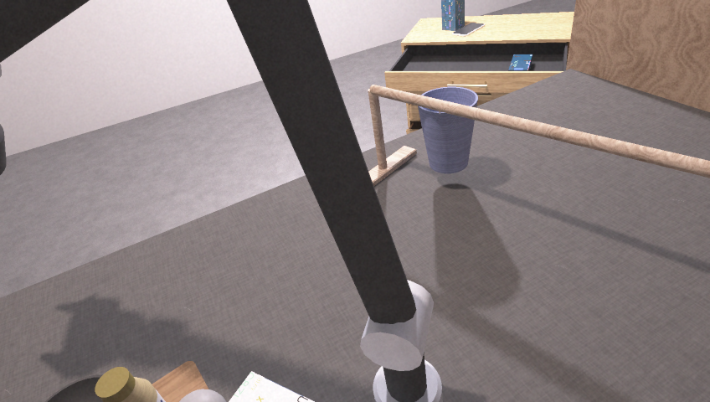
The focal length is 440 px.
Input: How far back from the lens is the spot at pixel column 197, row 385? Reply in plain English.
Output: Looking through the camera, the spot at pixel column 197, row 385 is about 507 mm away.
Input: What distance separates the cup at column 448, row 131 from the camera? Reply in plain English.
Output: From the lens, the cup at column 448, row 131 is about 651 mm away.
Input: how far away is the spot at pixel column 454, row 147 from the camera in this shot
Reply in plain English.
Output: The estimated depth of the spot at pixel column 454, row 147 from the camera is 672 mm.
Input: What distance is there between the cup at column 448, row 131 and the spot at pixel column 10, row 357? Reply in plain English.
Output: Straight-line distance, the cup at column 448, row 131 to the spot at pixel column 10, row 357: 677 mm.
